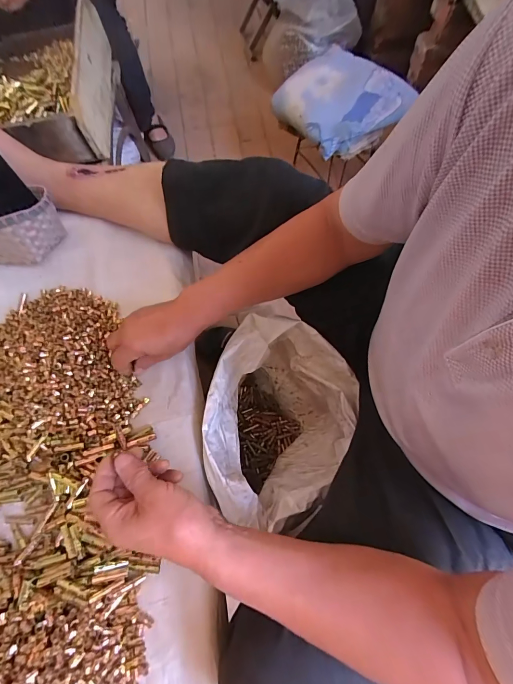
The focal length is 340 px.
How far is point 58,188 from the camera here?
1.912 feet

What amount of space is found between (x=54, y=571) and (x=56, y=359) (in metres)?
0.261

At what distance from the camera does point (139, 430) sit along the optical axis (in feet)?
1.542

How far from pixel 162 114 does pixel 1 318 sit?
1292mm

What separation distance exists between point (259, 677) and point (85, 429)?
1.101ft

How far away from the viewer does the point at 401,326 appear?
0.356 metres

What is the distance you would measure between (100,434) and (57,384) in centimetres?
9.3

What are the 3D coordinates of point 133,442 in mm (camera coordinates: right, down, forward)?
(-168, 136, 461)

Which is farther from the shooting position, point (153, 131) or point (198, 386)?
point (153, 131)

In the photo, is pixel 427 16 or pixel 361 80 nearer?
pixel 361 80

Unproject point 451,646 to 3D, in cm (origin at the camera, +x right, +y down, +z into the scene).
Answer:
(15.2, 23.7, 26.4)

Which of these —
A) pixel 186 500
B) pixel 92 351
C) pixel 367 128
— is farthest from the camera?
pixel 367 128

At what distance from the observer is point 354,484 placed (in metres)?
0.421

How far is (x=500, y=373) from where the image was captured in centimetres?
23.9

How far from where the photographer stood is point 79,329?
1.659 ft

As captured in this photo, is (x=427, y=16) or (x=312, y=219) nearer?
(x=312, y=219)

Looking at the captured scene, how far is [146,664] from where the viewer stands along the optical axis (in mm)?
381

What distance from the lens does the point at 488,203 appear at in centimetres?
23.2

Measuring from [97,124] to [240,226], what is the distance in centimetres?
55.4

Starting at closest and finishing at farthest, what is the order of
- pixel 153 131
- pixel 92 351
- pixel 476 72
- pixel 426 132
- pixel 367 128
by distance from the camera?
pixel 476 72, pixel 426 132, pixel 92 351, pixel 367 128, pixel 153 131

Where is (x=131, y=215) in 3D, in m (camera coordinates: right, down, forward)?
(-0.211, -0.213, 0.572)

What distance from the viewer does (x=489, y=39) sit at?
0.213m

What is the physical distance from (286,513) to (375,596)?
0.552 feet
